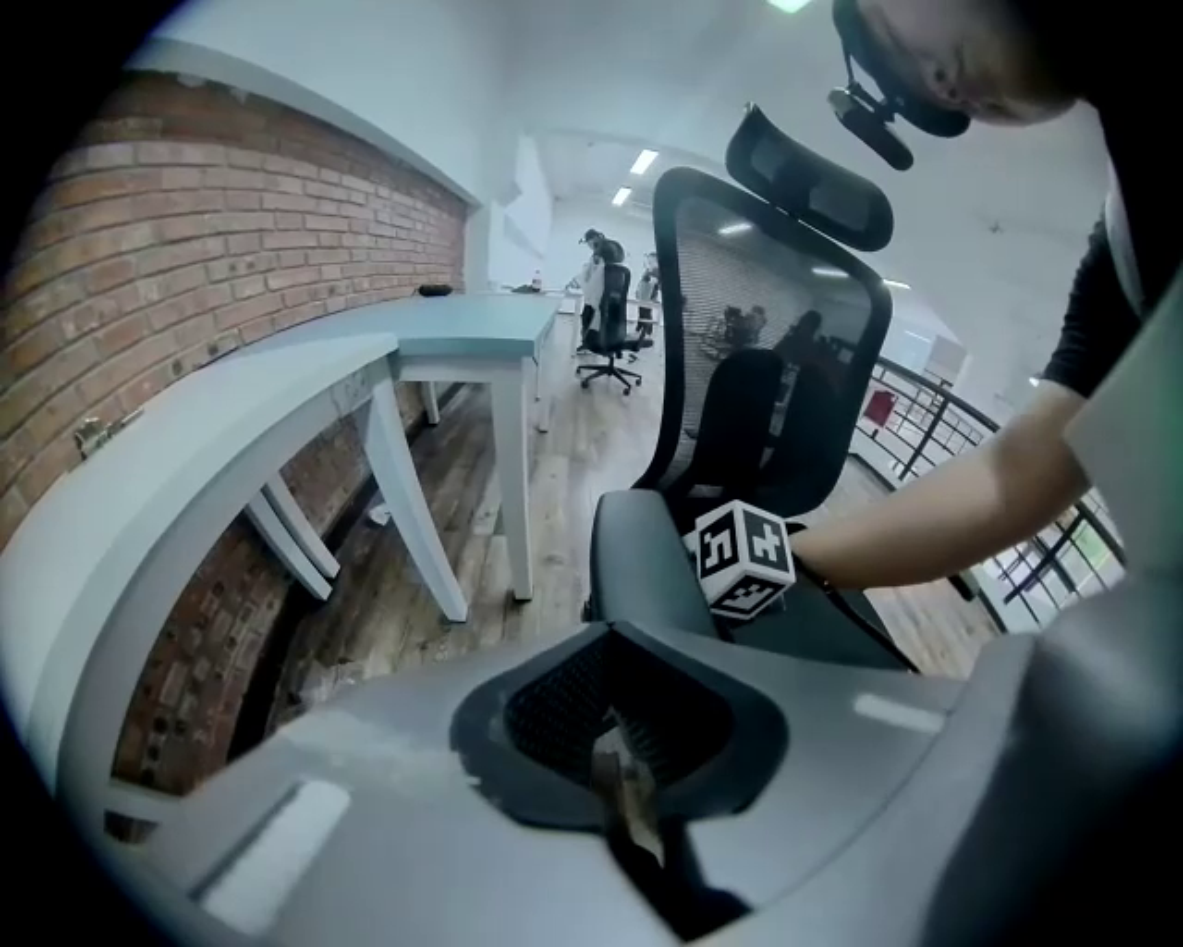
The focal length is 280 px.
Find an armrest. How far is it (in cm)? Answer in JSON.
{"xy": [642, 574], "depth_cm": 20.9}
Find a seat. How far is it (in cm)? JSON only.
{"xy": [610, 341], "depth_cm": 207.8}
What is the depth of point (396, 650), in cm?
61.8
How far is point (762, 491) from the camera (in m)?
0.499
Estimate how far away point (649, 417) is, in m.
2.101
